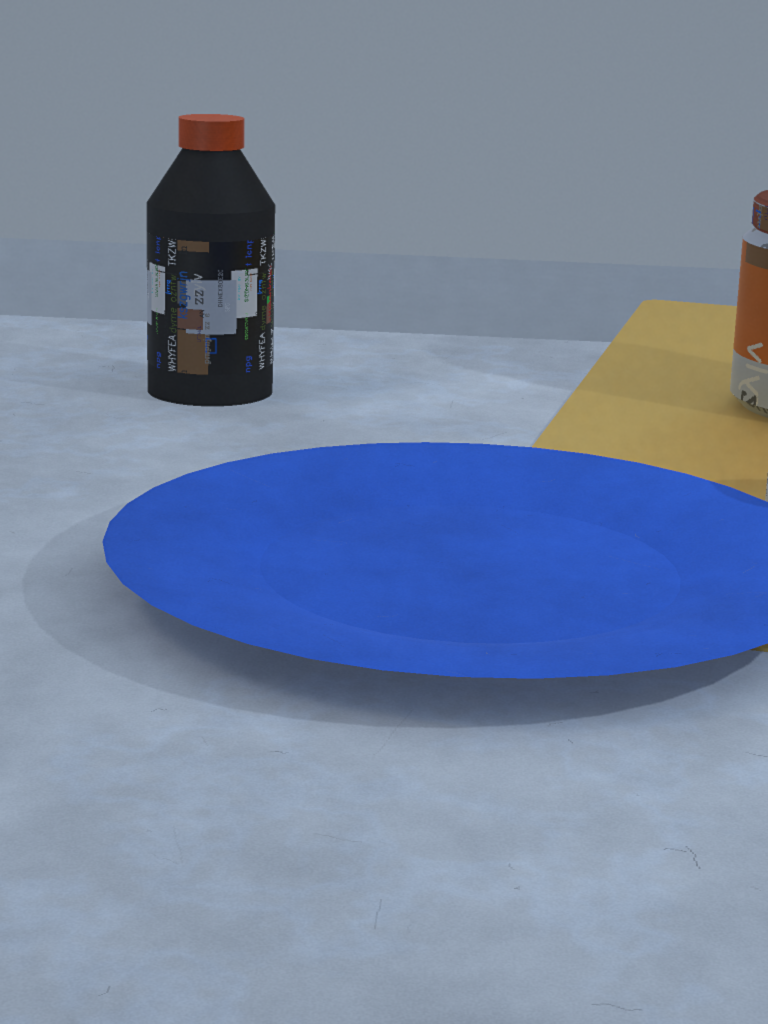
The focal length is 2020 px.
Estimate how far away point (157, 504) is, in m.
0.733
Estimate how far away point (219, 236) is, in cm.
90.4
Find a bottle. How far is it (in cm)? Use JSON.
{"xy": [210, 271], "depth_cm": 90.8}
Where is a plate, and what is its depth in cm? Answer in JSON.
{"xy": [454, 559], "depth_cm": 71.3}
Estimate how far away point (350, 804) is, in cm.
53.4
